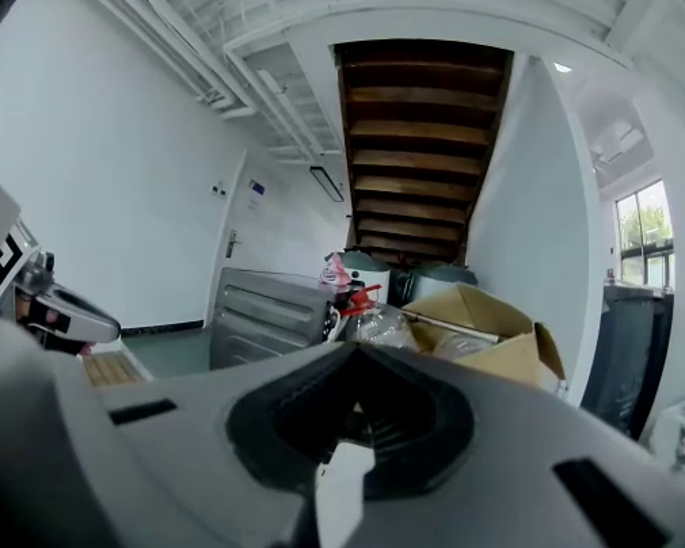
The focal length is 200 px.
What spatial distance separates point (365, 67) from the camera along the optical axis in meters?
1.001

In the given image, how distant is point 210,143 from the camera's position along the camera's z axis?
159.3cm

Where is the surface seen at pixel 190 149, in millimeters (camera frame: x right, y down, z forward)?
(-1413, -1064, 1434)

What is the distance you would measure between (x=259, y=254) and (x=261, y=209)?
59.9 centimetres

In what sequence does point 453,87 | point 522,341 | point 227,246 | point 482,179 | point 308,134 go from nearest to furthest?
point 522,341, point 453,87, point 482,179, point 308,134, point 227,246

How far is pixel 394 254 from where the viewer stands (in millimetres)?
2404

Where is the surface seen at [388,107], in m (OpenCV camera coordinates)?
(0.337, -1.274, 1.239)

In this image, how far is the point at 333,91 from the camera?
1266 mm

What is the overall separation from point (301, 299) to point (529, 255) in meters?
1.260

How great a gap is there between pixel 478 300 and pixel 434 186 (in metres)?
1.400

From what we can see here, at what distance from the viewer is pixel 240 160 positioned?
199.8 centimetres

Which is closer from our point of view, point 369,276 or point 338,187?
point 369,276

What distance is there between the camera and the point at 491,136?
44.41 inches

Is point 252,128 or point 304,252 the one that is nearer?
point 252,128

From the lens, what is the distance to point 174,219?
1.524 metres

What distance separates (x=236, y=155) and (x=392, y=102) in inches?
68.33

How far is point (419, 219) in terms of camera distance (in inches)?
78.95

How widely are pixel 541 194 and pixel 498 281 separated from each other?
0.746m

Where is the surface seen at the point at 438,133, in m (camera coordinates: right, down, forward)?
(0.756, -1.103, 1.278)

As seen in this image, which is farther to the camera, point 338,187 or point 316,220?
point 316,220

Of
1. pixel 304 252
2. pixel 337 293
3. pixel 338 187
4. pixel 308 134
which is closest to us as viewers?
pixel 337 293

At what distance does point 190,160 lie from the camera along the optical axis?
147.7cm

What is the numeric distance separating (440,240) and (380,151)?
1.195m
